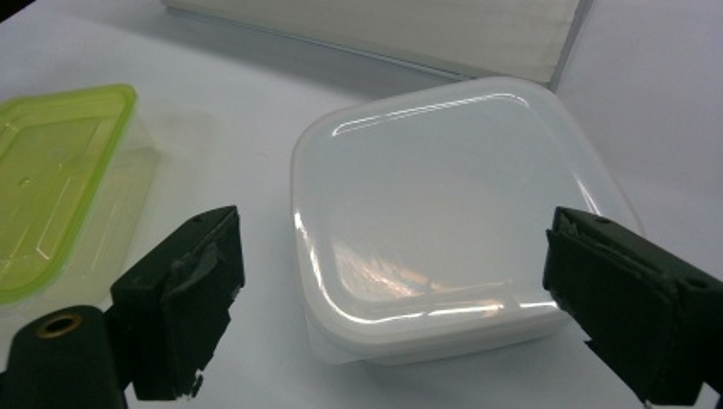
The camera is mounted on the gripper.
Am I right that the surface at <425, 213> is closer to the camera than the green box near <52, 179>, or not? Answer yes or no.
Yes
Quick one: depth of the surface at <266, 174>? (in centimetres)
The distance from the camera to the surface at <266, 174> is 25.8 cm.
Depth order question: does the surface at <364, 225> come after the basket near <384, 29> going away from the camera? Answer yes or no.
No
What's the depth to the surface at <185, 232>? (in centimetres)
In camera coordinates, the surface at <185, 232> has a depth of 8.1 cm.
